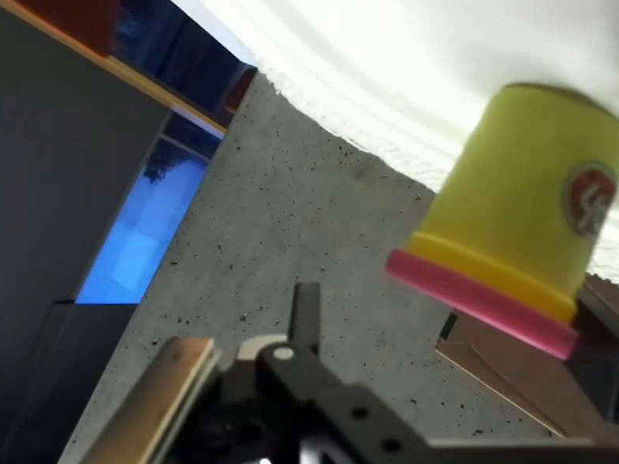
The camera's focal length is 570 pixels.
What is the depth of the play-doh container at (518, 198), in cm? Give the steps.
True span ≈ 5.8 cm
Edges: (474, 317), (581, 95)
Apparent span = sqrt((581 - 474)^2 + (317 - 95)^2) = 246 px
Depth = focal length * true span / apparent span = 570 * 5.8 / 246 = 13.4 cm
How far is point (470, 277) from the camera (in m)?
0.127
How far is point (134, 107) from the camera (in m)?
2.711
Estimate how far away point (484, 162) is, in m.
0.137
